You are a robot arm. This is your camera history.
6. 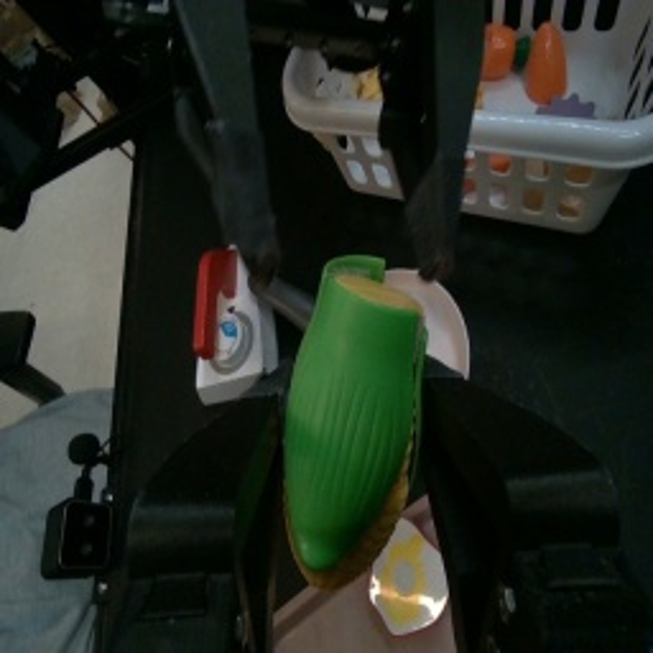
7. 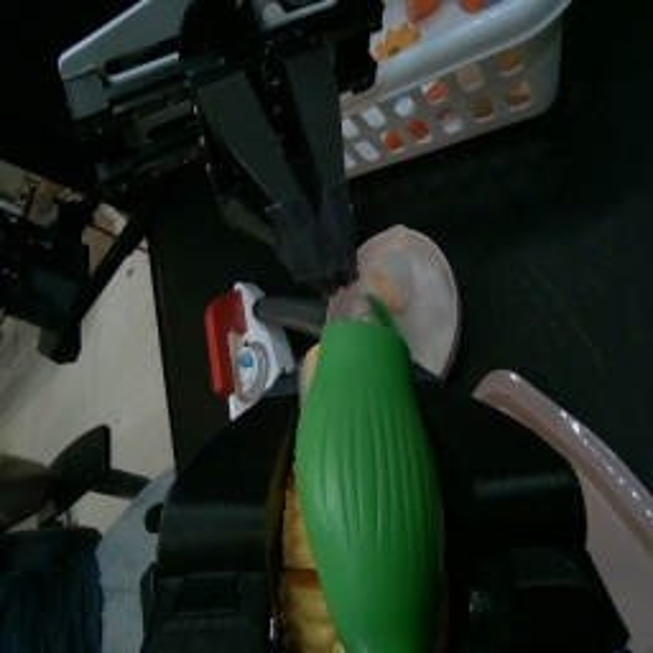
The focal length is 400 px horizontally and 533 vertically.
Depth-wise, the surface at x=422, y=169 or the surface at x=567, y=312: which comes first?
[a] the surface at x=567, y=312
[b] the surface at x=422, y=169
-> [a] the surface at x=567, y=312
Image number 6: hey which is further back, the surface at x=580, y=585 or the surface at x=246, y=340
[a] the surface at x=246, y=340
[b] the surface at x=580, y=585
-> [a] the surface at x=246, y=340
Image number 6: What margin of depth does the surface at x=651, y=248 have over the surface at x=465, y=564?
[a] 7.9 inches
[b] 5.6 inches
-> [a] 7.9 inches
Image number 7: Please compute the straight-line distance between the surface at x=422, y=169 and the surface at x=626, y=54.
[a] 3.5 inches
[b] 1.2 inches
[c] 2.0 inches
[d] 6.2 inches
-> [d] 6.2 inches
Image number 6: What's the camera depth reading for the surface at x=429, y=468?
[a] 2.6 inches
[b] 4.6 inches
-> [b] 4.6 inches
